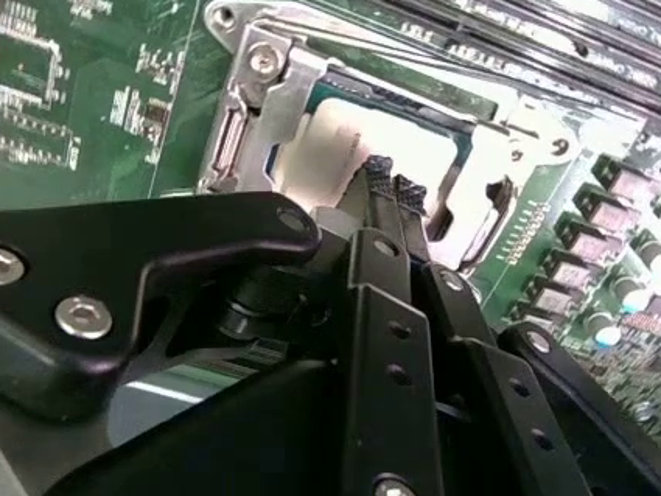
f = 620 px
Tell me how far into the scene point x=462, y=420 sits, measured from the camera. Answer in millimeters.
91 mm

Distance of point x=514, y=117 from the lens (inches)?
6.3 in

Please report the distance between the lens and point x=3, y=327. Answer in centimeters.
6.6 cm

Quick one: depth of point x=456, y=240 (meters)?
0.172 m

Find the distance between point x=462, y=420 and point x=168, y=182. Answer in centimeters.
11.3 cm

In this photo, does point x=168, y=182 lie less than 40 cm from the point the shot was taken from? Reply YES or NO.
YES

